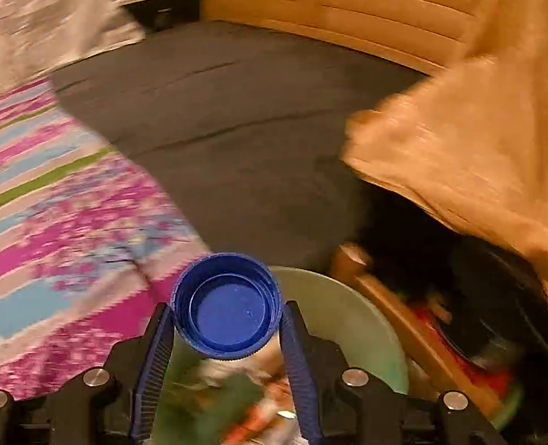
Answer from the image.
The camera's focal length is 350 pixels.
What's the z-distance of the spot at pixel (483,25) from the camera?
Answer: 523 millimeters
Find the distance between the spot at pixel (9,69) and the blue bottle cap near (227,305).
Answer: 1850 millimeters
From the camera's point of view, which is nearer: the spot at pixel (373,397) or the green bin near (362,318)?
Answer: The spot at pixel (373,397)
